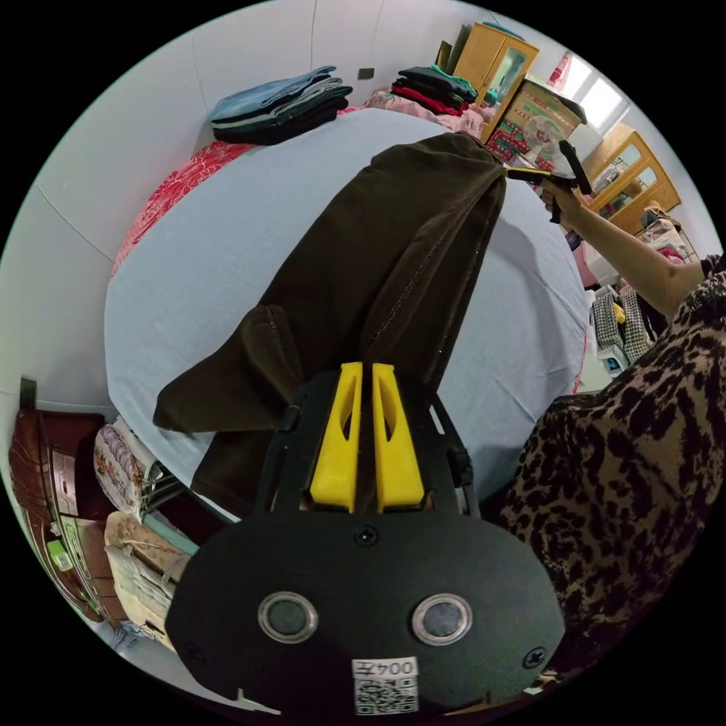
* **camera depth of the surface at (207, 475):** 22.0 centimetres.
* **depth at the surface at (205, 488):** 21.7 centimetres.
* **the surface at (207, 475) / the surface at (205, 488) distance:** 2.4 centimetres.
